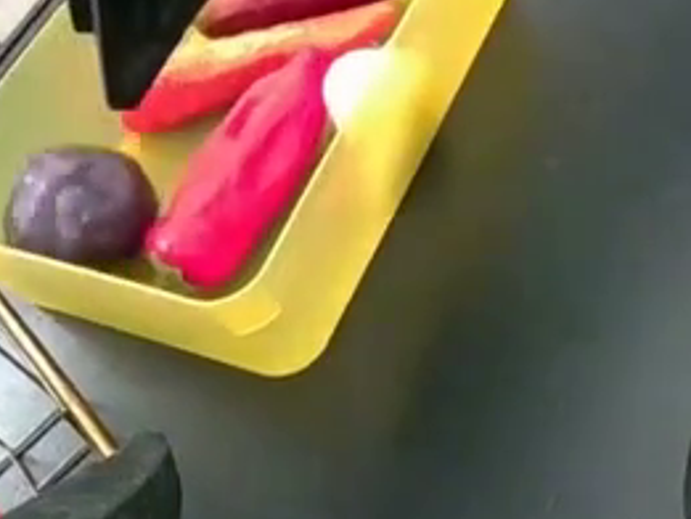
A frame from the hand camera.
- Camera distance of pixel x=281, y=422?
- 12.7 inches
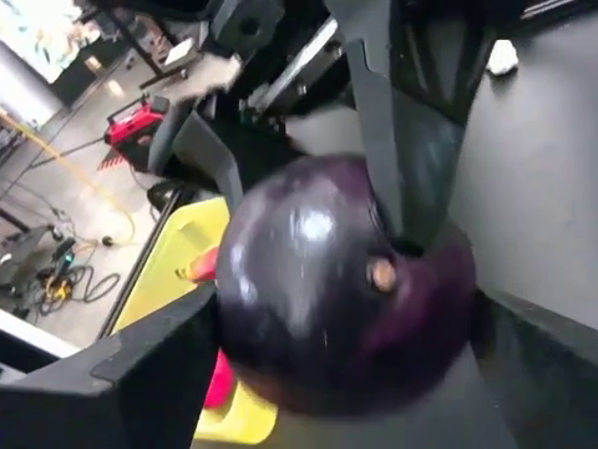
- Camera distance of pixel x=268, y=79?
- 6.2 inches
